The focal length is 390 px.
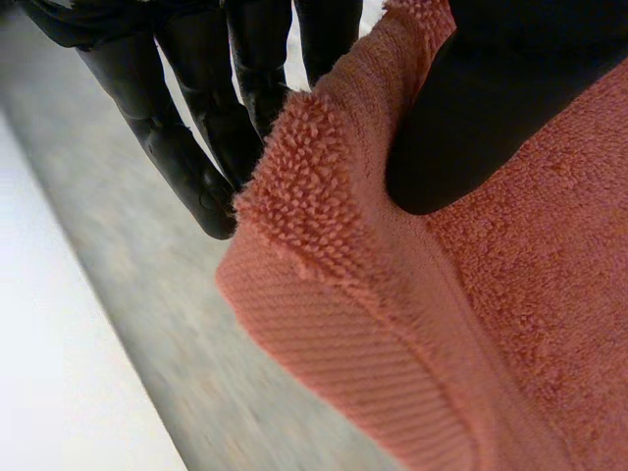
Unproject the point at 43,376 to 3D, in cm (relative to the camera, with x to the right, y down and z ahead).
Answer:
(-45.2, 23.0, 63.6)

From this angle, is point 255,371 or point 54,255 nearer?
point 255,371

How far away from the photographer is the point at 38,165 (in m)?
1.030

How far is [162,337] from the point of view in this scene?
2.306ft

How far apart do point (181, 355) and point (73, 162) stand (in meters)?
0.625

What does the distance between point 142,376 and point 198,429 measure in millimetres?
156

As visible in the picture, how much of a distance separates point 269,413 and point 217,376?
114 millimetres

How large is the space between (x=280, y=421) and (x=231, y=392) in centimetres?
9.8

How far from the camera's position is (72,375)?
2.151 feet

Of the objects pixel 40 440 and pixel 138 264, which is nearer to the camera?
pixel 40 440

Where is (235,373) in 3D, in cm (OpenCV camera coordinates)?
(-12.9, 21.7, 61.9)

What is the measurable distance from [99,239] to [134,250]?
11.9 cm

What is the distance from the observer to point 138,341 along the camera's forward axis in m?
0.721

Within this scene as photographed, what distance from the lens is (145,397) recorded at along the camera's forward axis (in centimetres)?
68.0

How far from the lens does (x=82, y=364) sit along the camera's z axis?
2.218 feet

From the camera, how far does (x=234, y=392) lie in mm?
611

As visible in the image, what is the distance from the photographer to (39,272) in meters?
0.780

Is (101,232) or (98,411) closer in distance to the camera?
(98,411)

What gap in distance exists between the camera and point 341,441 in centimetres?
51.8

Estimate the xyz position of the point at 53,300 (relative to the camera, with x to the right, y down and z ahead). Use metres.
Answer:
(-0.511, 0.121, 0.746)

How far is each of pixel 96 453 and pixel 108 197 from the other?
1.746ft
